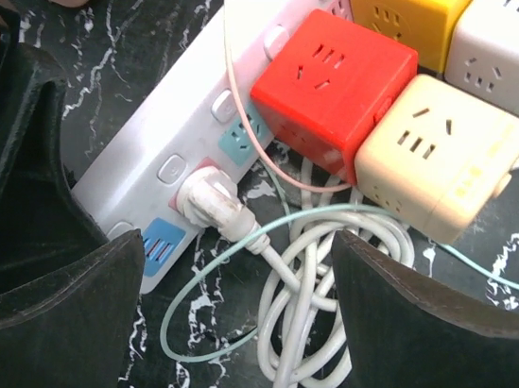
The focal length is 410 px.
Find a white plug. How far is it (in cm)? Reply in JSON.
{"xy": [212, 207], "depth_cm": 20.7}
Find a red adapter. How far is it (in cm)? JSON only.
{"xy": [328, 86], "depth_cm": 18.9}
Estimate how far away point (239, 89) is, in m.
0.20
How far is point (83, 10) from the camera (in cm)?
31.7
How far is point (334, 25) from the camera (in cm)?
19.7
